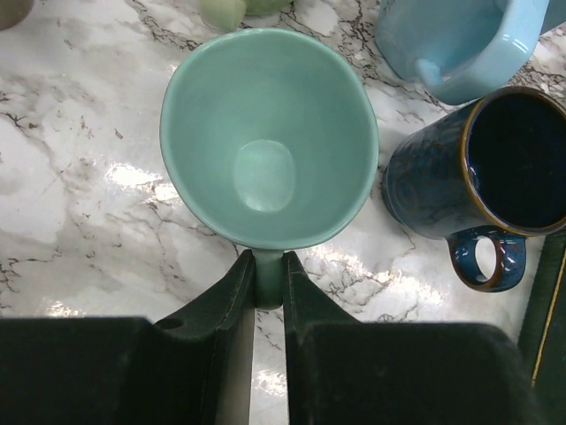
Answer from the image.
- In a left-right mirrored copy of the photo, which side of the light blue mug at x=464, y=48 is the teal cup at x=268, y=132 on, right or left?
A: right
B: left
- A: right
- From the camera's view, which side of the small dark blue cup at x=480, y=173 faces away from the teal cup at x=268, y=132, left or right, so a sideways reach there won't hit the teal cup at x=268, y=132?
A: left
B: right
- B: right
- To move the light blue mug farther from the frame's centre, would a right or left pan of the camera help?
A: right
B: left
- B: left
